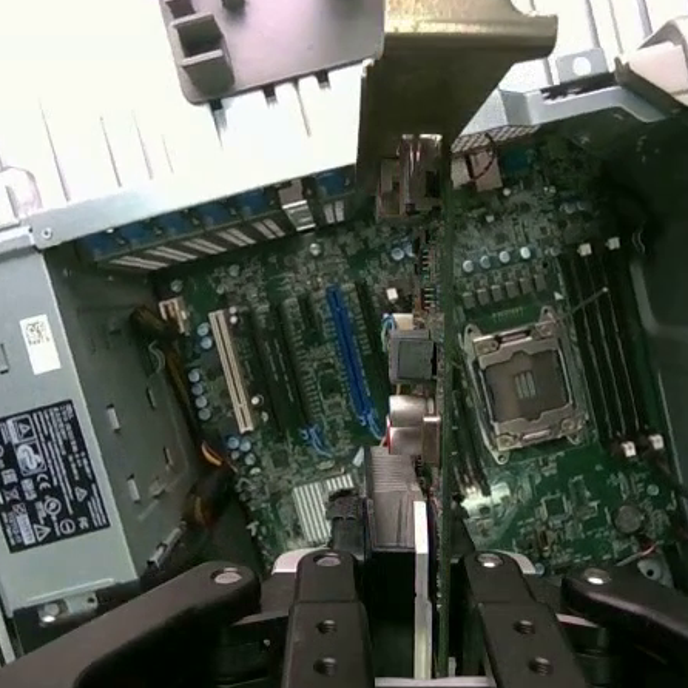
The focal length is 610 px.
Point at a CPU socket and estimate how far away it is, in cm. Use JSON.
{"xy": [522, 381], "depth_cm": 43.2}
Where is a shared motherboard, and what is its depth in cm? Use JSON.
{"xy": [292, 323], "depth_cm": 42.8}
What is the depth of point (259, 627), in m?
0.097
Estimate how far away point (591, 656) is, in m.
0.097
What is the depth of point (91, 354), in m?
0.304
